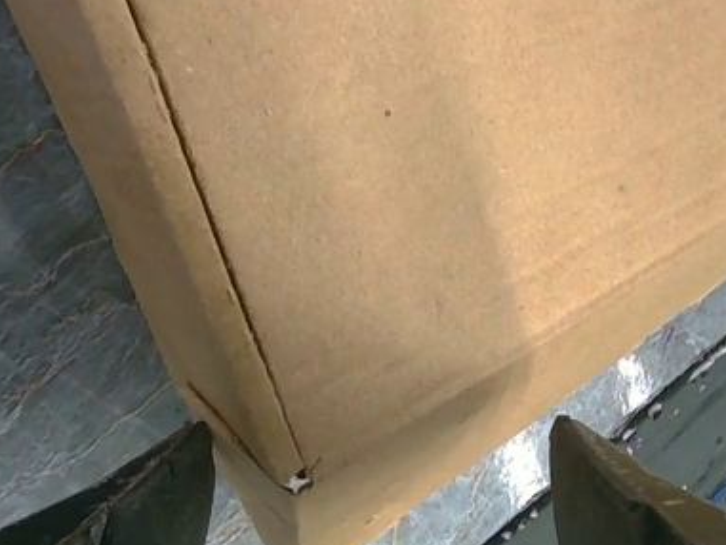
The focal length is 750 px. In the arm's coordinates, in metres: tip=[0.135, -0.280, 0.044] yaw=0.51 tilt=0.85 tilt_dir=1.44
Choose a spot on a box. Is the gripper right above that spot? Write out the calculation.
Box: at (420, 149)
Going straight down, the gripper lands at: (379, 444)
Error right in the image ≈ -0.003 m
Error up in the image ≈ 0.057 m
Image right, in the arm's axes = (cos(yaw), sin(yaw)) = (cos(0.51), sin(0.51)) = (0.873, 0.488)
Image up, in the arm's axes = (-sin(yaw), cos(yaw)) = (-0.488, 0.873)
Move = error right * image right + error up * image up = -0.003 * (0.873, 0.488) + 0.057 * (-0.488, 0.873) = (-0.030, 0.048) m
New position = tip + move = (0.135, -0.280) + (-0.030, 0.048) = (0.105, -0.232) m
Length of the move = sqrt((-0.030)^2 + 0.048^2) = 0.057 m
Lined up (within 0.02 m)? 0.057 >= 0.02, so no
